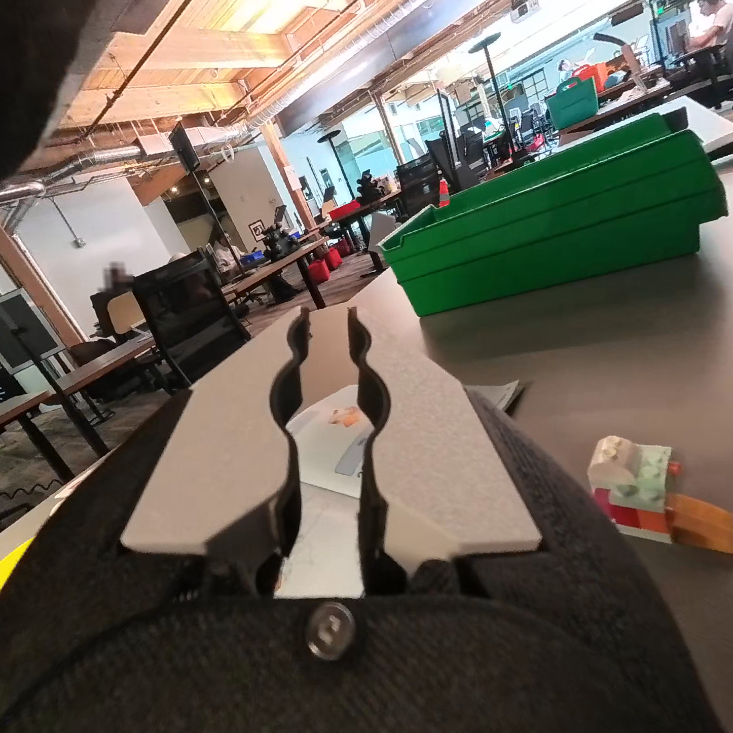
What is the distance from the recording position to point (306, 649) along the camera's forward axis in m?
0.05

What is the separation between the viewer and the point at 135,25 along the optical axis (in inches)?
105.67

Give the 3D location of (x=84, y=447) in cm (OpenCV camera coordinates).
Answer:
(-239.9, 68.4, 329.2)

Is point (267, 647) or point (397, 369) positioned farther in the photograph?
point (397, 369)

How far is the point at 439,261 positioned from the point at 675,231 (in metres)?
0.20

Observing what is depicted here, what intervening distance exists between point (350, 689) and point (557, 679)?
0.02 meters

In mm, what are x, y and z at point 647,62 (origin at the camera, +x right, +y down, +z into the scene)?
(2558, -2810, 3888)

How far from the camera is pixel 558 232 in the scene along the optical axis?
389mm

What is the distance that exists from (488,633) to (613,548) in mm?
28

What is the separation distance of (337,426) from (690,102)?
2186mm

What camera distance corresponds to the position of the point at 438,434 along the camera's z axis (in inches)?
3.37

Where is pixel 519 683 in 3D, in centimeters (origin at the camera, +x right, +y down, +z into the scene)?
(1.7, 3.5, 4.9)

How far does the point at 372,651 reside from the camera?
5.0 cm

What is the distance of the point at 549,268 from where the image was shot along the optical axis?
415 mm

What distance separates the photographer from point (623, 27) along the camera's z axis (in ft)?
12.56

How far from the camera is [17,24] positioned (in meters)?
0.07

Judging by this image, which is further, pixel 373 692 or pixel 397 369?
pixel 397 369

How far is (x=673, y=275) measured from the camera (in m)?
0.35

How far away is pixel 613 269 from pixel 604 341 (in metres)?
0.14

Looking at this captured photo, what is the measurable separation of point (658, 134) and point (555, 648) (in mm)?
595
